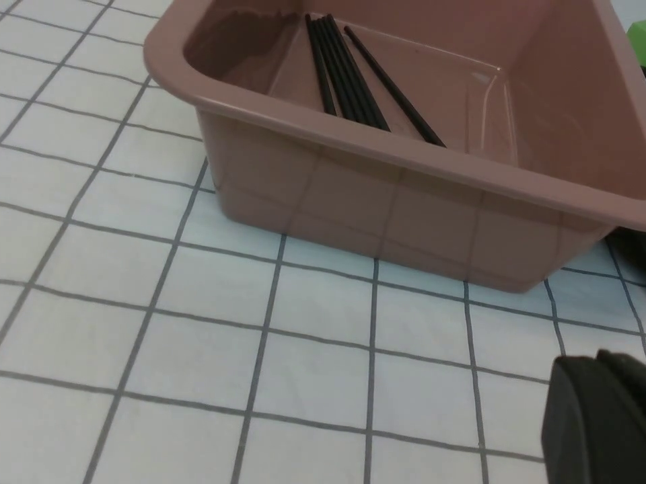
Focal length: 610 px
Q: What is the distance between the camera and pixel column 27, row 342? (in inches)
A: ~9.3 inches
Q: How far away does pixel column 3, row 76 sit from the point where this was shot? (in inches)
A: ~13.6 inches
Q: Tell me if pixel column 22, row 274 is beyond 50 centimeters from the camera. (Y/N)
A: N
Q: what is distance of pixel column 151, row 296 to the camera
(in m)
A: ~0.262 meters
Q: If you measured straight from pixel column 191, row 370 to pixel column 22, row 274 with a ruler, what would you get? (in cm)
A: ~8.2 centimeters
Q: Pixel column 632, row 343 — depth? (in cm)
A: ~30.0 centimeters
